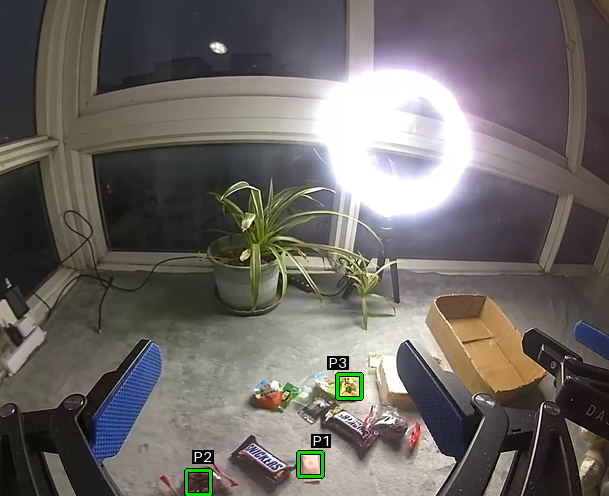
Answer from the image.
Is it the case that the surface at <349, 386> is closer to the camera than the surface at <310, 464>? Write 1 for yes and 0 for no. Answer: 0
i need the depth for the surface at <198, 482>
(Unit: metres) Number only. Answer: 0.211
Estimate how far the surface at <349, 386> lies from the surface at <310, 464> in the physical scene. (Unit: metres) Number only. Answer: 0.145
